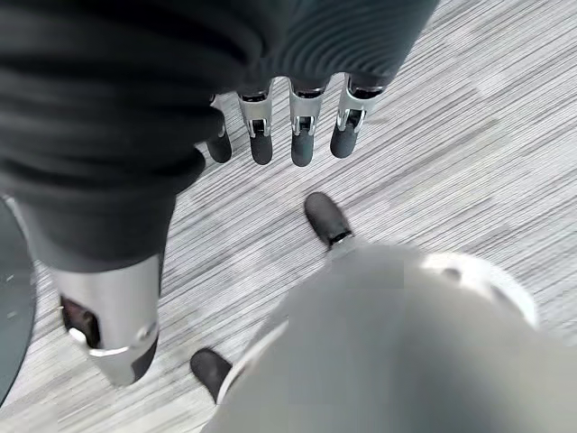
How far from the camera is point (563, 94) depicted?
1.732 ft

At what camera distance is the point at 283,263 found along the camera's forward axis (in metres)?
0.583

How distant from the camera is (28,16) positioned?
4.1 cm

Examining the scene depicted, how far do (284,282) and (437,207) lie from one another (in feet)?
1.095

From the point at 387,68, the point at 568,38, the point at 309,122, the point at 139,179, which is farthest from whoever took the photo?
the point at 568,38

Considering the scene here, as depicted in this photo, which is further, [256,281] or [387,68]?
[256,281]

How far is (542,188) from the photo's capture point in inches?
21.15

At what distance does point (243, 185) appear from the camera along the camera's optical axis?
1.956 ft

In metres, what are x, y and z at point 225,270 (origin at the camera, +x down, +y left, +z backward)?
(0.084, 0.103, -0.599)

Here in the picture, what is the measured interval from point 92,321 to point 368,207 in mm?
558

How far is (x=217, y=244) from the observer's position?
1.974 ft

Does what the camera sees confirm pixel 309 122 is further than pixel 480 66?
No

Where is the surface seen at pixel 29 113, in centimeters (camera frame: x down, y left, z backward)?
(-1.6, 3.4, -3.9)

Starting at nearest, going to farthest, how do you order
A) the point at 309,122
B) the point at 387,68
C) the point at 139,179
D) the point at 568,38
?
1. the point at 139,179
2. the point at 387,68
3. the point at 309,122
4. the point at 568,38

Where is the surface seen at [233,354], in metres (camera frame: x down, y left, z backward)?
(0.260, 0.087, -0.595)

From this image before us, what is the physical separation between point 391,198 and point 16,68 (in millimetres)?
592

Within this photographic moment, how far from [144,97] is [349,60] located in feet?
0.179

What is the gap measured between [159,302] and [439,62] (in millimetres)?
751

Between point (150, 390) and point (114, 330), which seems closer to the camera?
point (114, 330)

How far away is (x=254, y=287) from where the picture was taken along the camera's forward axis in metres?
0.590

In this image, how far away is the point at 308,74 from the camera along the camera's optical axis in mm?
78

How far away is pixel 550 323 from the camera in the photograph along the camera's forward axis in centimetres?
53.7

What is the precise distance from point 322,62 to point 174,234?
591mm
